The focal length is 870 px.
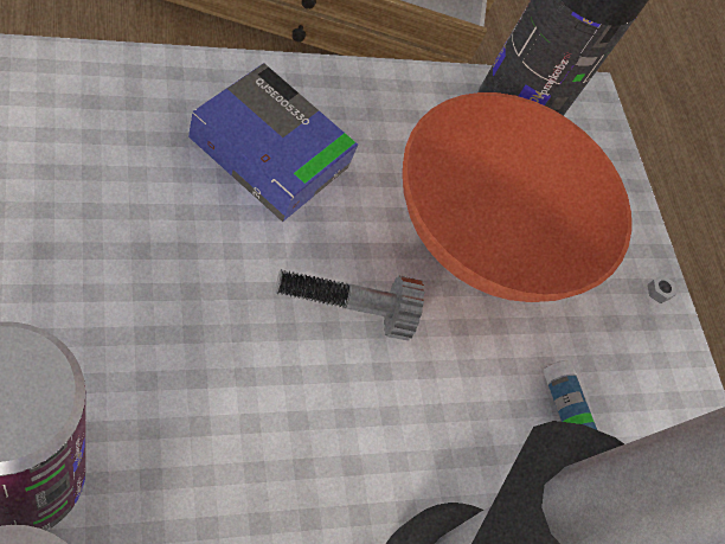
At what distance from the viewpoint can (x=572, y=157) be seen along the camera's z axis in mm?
613

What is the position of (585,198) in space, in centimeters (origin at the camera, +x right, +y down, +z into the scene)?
(15.4, -5.1, 60.9)

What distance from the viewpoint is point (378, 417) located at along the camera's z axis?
518 millimetres

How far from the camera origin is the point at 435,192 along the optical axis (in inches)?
23.69

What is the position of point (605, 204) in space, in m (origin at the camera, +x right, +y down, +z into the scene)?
(0.164, -0.046, 0.597)

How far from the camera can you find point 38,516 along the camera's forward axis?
1.320 feet

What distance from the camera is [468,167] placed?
2.030 ft

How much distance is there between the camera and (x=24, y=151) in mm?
539

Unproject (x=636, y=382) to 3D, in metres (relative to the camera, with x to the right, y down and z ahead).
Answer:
(0.180, 0.072, 0.581)

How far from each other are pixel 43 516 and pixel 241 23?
1406 millimetres

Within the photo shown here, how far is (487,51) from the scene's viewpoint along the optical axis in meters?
1.85

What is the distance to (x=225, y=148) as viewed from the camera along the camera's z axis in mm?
556

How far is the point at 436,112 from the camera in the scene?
57.9 cm
